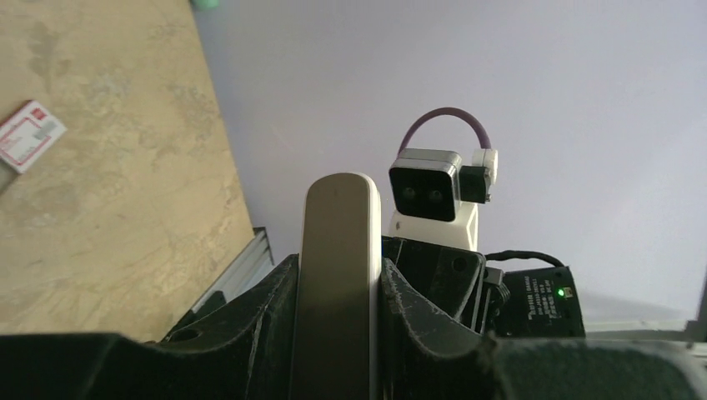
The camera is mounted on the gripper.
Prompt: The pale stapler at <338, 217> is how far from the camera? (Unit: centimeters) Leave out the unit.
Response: 12.2

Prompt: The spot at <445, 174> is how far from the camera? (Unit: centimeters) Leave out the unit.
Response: 21.0

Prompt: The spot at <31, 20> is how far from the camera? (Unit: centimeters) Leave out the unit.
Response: 36.5

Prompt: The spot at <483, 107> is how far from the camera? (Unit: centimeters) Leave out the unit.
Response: 64.4

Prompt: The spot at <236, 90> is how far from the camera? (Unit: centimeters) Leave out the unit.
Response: 67.8

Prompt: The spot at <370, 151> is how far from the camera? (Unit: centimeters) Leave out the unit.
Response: 69.5

